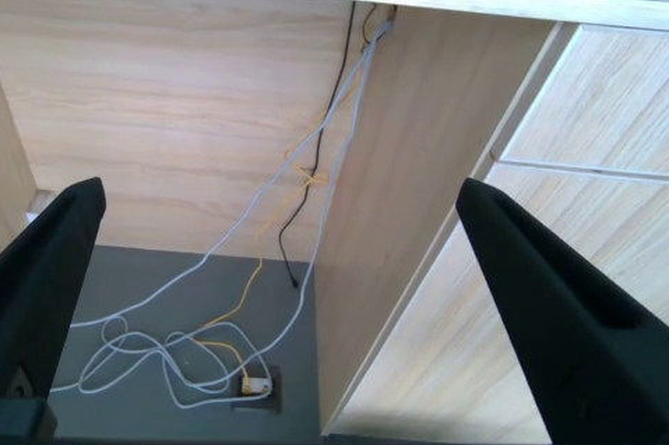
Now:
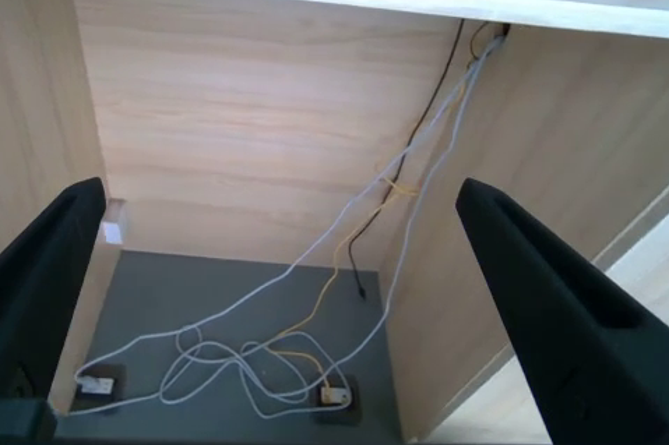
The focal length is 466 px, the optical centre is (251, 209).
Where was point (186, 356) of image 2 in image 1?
[109, 346]
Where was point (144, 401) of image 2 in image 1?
[62, 391]
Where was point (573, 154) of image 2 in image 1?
[426, 134]
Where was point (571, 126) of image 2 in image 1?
[427, 106]
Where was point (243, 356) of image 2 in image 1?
[166, 346]
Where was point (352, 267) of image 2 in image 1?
[283, 257]
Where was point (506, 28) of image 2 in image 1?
[394, 10]
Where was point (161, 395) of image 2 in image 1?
[79, 385]
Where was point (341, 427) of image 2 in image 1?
[261, 416]
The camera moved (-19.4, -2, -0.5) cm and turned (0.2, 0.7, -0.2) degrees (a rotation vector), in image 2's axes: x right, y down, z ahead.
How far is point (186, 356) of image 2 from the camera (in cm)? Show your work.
In image 1: (109, 346)
Lens distortion: small
Without the rotation = (109, 346) rotated by (-0.2, -0.7, 0.2) degrees = (102, 348)
Disparity in x = 102 - 186 = -84 px
Pixels from centre = 102 - 251 = -149 px
Depth = (focal length * move right - pixels from centre * move ahead) / disparity = (466 * (-19.4) - (-149) * (-0.5)) / (-84) = (-9040.4 - 74.5) / (-84) = -9114.9 / (-84) = 108.5 cm
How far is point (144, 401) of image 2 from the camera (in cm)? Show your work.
In image 1: (62, 391)
Lens distortion: small
Without the rotation = (62, 391) rotated by (-0.2, -0.7, 0.2) degrees = (54, 393)
Disparity in x = 54 - 144 = -90 px
Pixels from centre = 54 - 251 = -197 px
Depth = (focal length * move right - pixels from centre * move ahead) / disparity = (466 * (-19.4) - (-197) * (-0.5)) / (-90) = (-9040.4 - 98.5) / (-90) = -9138.9 / (-90) = 101.5 cm
